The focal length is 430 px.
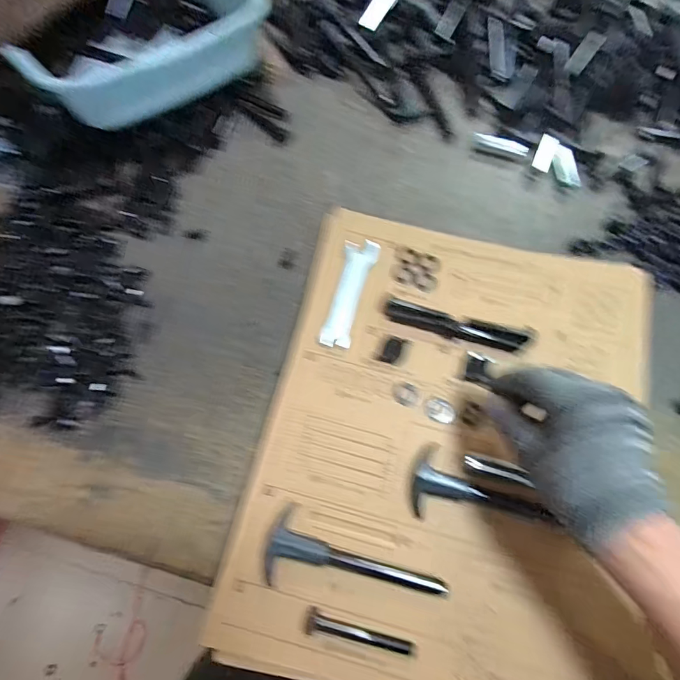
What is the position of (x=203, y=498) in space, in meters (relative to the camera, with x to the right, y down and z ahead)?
(-0.112, 0.129, 0.351)

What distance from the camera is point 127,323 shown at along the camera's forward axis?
15.89 inches

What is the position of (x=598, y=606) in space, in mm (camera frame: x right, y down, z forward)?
(180, 186, 299)

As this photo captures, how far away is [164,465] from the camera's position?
359 millimetres

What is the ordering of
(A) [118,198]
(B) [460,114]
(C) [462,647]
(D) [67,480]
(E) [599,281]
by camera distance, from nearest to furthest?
(C) [462,647], (D) [67,480], (E) [599,281], (A) [118,198], (B) [460,114]

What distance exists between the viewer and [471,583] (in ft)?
1.029

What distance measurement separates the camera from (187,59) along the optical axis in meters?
0.415

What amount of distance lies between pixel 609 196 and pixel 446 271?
210mm

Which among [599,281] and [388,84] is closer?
[599,281]

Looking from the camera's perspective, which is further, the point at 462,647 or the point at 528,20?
the point at 528,20

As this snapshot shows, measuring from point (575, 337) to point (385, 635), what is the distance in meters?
0.289

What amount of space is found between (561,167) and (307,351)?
0.346 m

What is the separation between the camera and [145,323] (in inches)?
16.07

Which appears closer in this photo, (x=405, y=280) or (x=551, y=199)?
(x=405, y=280)

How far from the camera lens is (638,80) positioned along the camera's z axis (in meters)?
0.500

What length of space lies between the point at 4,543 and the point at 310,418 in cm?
101.5

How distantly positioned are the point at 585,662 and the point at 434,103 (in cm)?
54.8

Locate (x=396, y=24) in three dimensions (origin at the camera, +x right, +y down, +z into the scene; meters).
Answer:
(0.071, -0.397, 0.540)

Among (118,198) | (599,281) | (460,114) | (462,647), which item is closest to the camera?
(462,647)

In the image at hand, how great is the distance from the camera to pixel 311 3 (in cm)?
53.6

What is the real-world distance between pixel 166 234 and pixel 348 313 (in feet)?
0.693

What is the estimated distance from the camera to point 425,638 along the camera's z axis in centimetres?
29.9

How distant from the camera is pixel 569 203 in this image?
0.460m
